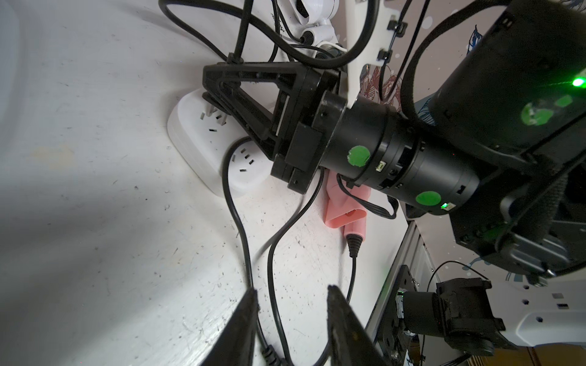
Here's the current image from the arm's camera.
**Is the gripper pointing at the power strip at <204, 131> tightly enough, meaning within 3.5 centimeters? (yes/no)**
no

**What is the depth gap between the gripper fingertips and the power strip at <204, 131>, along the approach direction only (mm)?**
109

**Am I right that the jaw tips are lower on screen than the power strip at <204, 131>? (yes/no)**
yes

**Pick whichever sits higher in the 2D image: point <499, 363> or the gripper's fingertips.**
the gripper's fingertips

